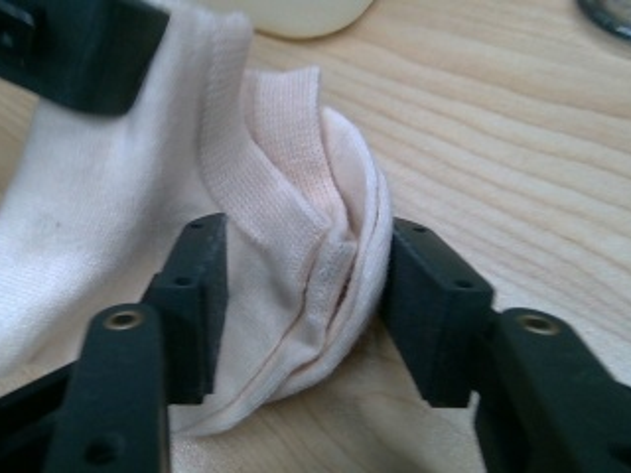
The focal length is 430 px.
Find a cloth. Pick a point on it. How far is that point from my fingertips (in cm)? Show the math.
Where the fingertips would meet: pixel (301, 261), depth ≈ 11.2 cm
Cloth: pixel (229, 142), depth ≈ 9.4 cm
Ahead = object depth − fingertip depth = 9.4 − 11.2 = -1.8 cm
Right of the fingertips ≈ -1.7 cm
Down from the fingertips ≈ -2.7 cm
Straight-line distance = √(ahead² + right² + down²) = √((-1.8)² + (-1.7)² + (-2.7)²) = 3.7 cm
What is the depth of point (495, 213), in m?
0.118
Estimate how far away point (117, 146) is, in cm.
8.0
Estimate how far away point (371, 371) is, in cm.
10.2
